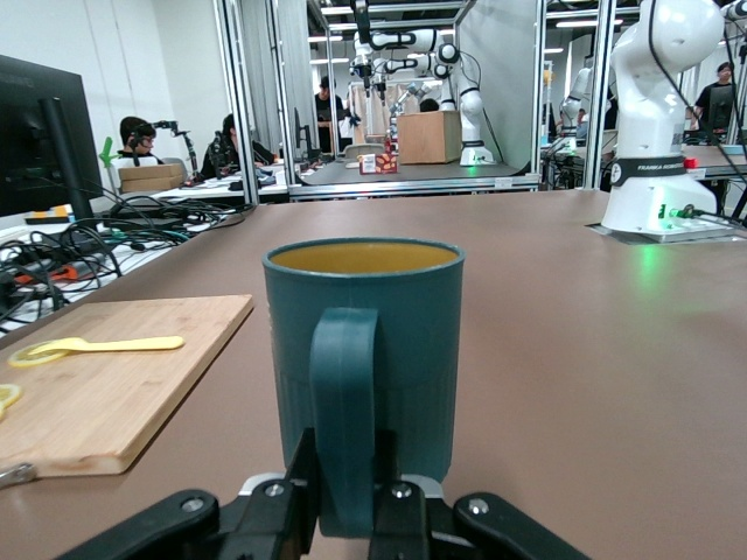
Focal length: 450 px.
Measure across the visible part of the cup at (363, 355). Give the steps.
Physical span ≈ 11.0 cm
Edges: (363, 238), (363, 536)
Span in pixels = 536 - 238 = 298 px
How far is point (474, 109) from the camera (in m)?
2.605
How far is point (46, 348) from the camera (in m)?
0.468
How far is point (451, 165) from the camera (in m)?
2.876
